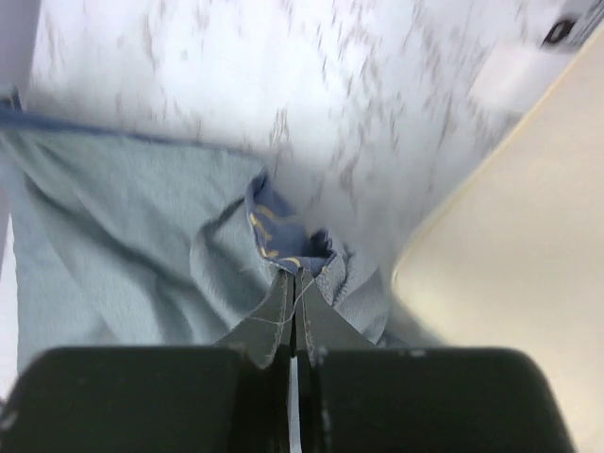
Q1. Can you tell how far the surface at (584, 146) is from the camera (inches)? Tell me briefly.
A1. Looks like 7.4in.

Q2. What's the range from the camera to the surface at (400, 57) (inches)? Answer in a sentence.
A2. I'd say 12.5in.

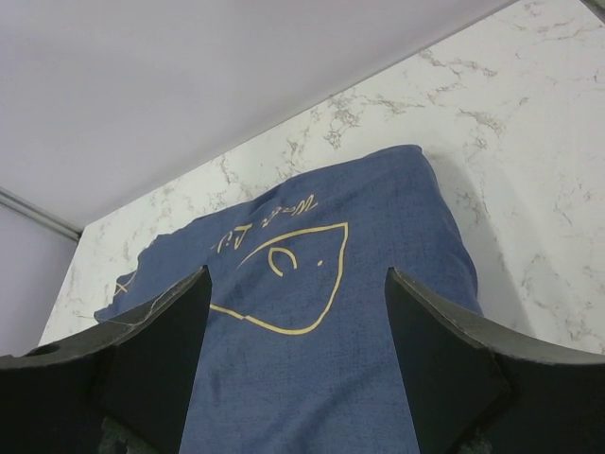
Q3. Can you tell how far the surface at (67, 145) is from the camera (inches)? Tell me briefly.
A3. Looks like 30.6in.

Q4. What's the range from the camera to the surface at (404, 111) (inches)? Answer in a sentence.
A4. I'd say 21.8in.

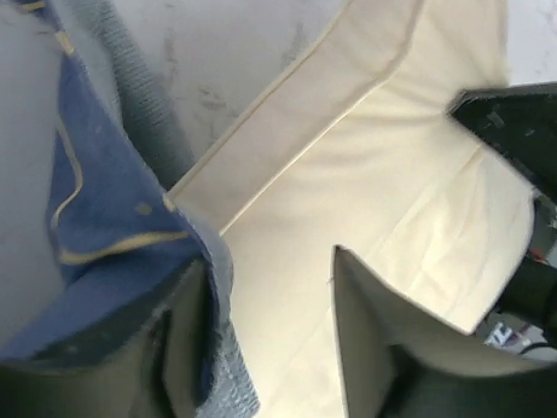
Q5. Can you tell how far the surface at (306, 135) is from the camera (inches)? Tell me briefly.
A5. Looks like 7.7in.

Q6. What's the range from the camera to the surface at (308, 82) (inches)? Answer in a sentence.
A6. I'd say 8.1in.

